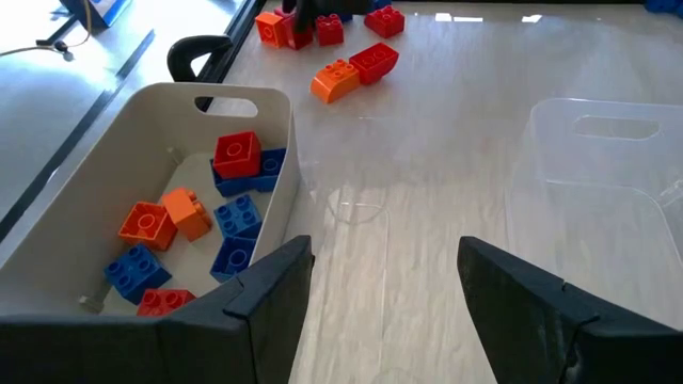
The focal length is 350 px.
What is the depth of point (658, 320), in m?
0.236
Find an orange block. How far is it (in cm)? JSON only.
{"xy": [186, 209], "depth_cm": 27.0}
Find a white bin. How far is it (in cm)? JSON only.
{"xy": [147, 158], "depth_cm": 29.9}
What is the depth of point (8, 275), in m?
0.199
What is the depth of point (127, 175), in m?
0.279
